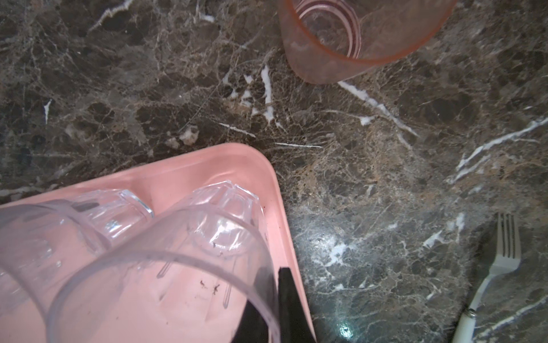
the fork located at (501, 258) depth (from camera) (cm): 16.9
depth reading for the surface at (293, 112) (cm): 15.5
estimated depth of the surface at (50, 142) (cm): 15.4
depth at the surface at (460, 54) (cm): 15.2
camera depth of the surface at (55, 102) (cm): 14.9
